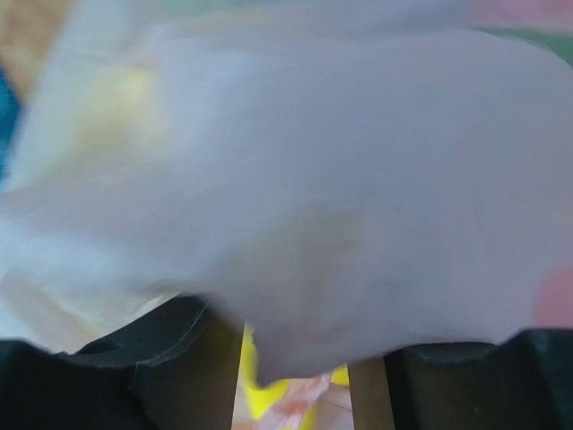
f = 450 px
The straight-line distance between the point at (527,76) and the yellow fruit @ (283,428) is 20.5 centimeters.
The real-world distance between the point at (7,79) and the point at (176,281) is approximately 30.3 centimeters.
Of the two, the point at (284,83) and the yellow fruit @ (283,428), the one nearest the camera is the point at (284,83).
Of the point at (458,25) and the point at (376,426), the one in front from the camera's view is the point at (376,426).
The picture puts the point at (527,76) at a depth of 17.5 centimeters.
